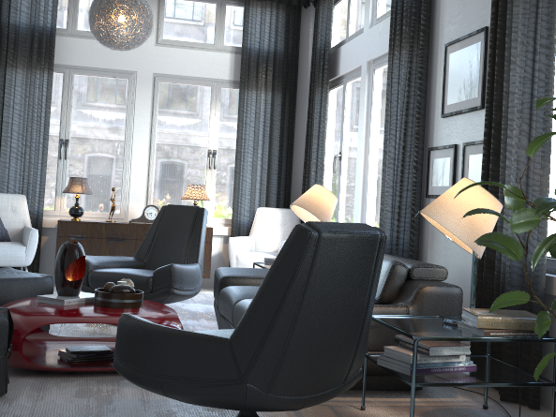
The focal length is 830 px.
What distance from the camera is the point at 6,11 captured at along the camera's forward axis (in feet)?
25.7

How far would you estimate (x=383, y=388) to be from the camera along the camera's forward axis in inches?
156

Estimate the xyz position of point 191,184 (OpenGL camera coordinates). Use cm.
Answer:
(-86, 25, -836)

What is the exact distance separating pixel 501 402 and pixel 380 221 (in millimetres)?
2227

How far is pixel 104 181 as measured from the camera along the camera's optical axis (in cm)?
819

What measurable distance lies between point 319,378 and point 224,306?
83.2 inches

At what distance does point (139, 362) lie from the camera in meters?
2.88

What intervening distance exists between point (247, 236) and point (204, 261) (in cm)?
49

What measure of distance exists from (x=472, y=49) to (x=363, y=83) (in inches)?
85.6

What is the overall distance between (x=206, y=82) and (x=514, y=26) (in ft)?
15.4

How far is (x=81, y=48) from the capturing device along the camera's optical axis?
810 cm

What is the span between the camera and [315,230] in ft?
8.55

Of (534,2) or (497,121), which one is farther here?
(497,121)

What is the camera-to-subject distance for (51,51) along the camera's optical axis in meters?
7.91

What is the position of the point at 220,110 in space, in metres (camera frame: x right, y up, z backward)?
(-0.57, 1.00, -8.41)

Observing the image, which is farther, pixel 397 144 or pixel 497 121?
pixel 397 144

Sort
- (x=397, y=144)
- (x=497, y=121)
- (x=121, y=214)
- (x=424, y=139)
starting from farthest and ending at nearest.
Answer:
1. (x=121, y=214)
2. (x=397, y=144)
3. (x=424, y=139)
4. (x=497, y=121)

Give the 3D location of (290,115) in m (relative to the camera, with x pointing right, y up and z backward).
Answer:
(0.13, 0.94, -8.42)

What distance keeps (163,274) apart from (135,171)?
303cm

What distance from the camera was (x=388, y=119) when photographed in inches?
230

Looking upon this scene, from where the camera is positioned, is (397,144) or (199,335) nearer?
(199,335)

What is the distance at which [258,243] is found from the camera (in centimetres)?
822

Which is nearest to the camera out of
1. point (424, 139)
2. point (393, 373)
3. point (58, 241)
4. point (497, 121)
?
point (393, 373)
